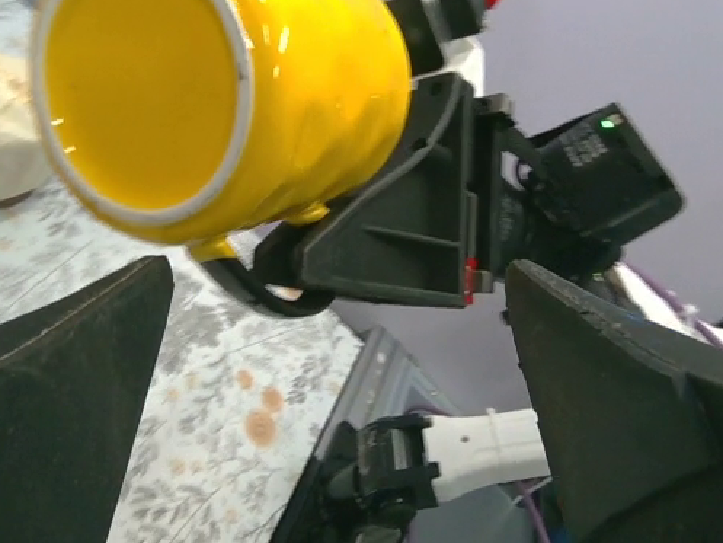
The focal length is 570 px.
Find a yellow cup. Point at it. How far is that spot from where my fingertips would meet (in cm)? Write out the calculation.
Where the fingertips would meet: at (336, 271), depth ≈ 14.9 cm
Yellow cup: at (223, 79), depth ≈ 12.5 cm
Ahead = object depth - fingertip depth = 12.5 - 14.9 = -2.4 cm
Right of the fingertips ≈ -2.5 cm
Down from the fingertips ≈ -4.5 cm
Straight-line distance = √(ahead² + right² + down²) = √((-2.4)² + (-2.5)² + (-4.5)²) = 5.7 cm
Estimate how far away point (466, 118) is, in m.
0.245
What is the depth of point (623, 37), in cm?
61.0
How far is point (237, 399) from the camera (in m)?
0.612
